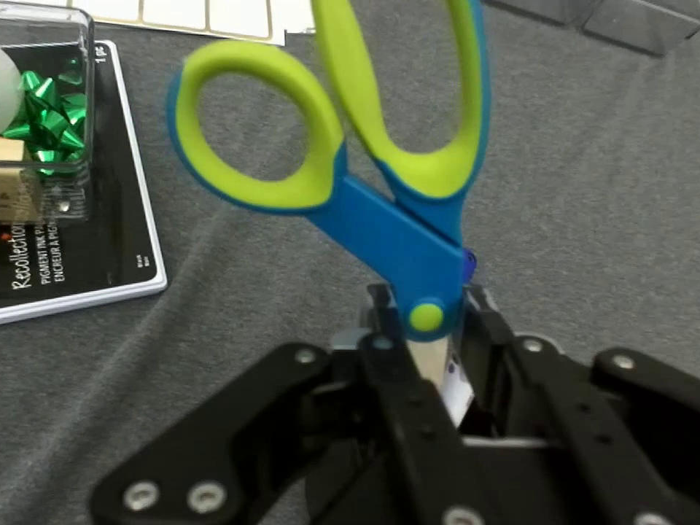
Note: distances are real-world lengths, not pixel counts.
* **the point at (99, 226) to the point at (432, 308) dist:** 239 mm
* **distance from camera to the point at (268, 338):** 326 mm
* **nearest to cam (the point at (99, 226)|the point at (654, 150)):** the point at (99, 226)
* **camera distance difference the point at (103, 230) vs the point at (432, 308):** 160 mm
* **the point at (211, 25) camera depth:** 422 mm
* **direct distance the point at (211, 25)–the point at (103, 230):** 203 mm
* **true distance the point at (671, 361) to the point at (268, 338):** 306 mm
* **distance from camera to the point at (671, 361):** 411 mm
